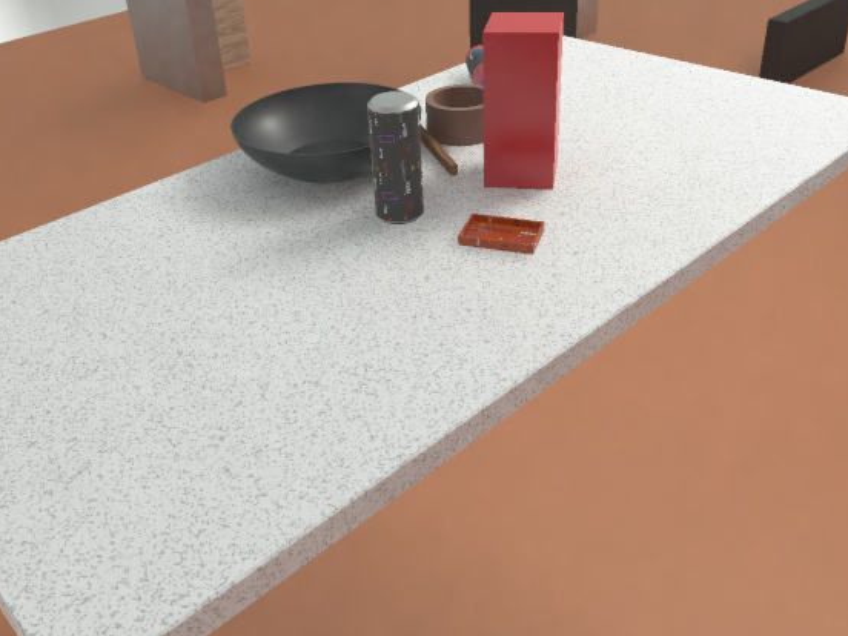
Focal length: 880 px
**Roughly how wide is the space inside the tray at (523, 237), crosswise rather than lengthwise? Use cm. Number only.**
4.6

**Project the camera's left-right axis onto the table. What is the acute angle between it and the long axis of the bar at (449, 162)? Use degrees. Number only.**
71

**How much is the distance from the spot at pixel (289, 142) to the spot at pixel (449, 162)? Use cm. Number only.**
22.3

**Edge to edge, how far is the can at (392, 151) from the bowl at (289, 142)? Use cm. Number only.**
3.0

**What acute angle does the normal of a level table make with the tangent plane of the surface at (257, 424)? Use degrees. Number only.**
90

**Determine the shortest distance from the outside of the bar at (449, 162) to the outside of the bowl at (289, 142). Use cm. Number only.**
2.9

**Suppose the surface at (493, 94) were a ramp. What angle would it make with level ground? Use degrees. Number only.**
90

